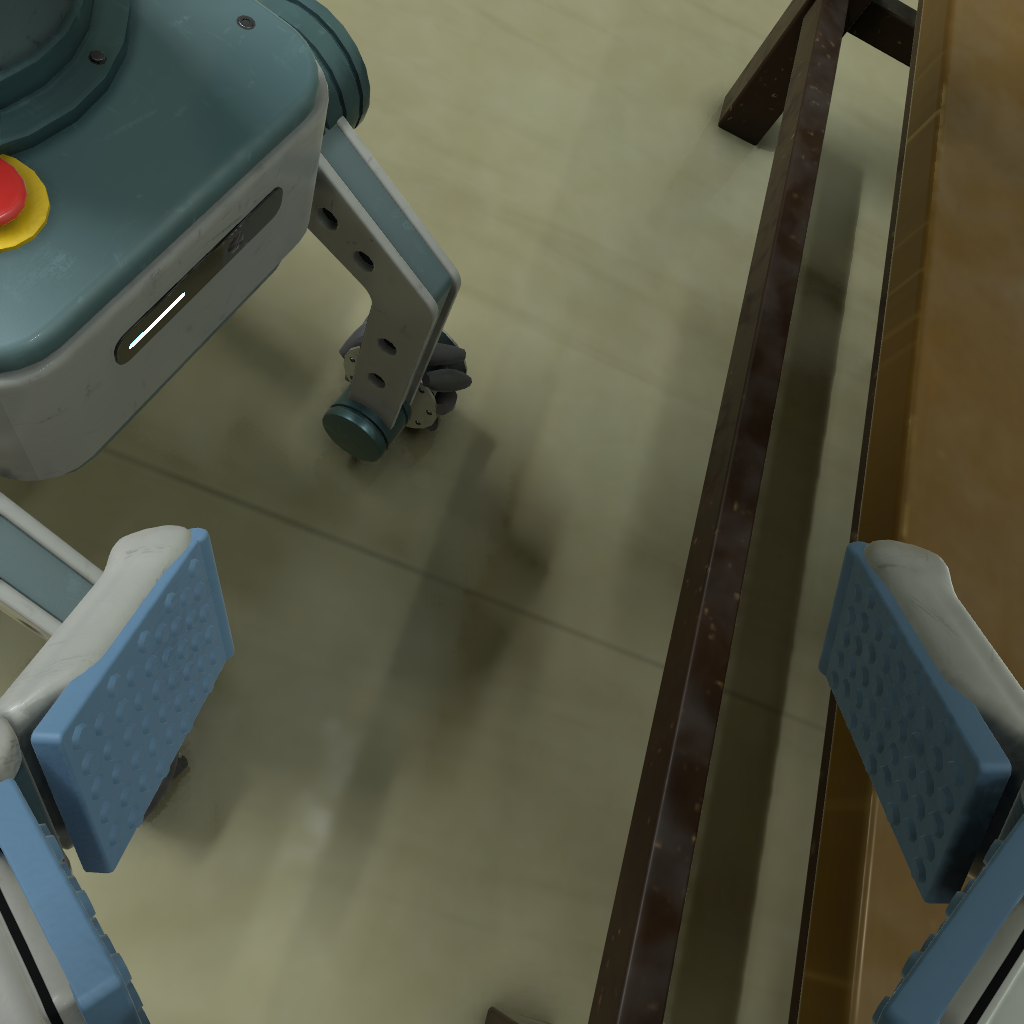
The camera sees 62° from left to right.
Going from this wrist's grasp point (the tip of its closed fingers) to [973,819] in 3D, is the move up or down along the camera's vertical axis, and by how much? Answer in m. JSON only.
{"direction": "down", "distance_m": 0.021}

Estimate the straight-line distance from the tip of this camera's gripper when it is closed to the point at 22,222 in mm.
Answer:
303

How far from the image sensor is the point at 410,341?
594mm

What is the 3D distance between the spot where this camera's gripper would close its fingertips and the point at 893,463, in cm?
28.7

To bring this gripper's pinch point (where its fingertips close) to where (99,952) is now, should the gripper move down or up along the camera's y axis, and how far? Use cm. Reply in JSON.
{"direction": "down", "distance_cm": 2.4}

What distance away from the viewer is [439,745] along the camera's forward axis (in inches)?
28.06

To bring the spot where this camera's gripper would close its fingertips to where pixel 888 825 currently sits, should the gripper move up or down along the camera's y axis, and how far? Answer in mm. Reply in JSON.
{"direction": "down", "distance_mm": 98}

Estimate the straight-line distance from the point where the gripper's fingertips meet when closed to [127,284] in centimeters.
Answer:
29.0

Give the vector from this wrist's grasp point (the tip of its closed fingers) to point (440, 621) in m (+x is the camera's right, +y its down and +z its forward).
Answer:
(-0.065, 0.083, 0.613)

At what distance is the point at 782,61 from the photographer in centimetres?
97.2

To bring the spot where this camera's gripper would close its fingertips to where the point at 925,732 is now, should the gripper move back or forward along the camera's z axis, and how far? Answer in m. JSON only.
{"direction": "back", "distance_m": 0.034}

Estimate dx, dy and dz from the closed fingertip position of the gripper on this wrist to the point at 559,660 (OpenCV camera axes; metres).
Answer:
(0.041, 0.121, 0.635)

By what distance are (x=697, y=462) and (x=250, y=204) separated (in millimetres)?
591

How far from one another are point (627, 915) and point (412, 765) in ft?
0.78

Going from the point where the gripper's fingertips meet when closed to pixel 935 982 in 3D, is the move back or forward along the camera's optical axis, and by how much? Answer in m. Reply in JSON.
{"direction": "back", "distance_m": 0.066}

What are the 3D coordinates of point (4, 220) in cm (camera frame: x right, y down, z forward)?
(-19.3, -11.1, 32.4)

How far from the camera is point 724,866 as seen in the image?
75.6cm

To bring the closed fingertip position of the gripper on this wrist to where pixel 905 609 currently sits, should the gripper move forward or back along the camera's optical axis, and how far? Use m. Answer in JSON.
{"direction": "back", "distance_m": 0.023}

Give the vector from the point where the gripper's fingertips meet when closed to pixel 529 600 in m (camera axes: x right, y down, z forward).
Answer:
(0.014, 0.068, 0.645)

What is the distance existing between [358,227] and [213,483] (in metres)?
0.30
